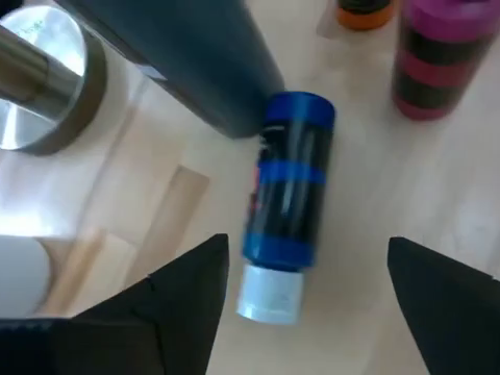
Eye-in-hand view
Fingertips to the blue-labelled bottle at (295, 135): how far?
Estimated at 0.052m.

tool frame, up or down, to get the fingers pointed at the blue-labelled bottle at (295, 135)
Shift up.

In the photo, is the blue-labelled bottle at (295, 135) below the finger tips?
No.

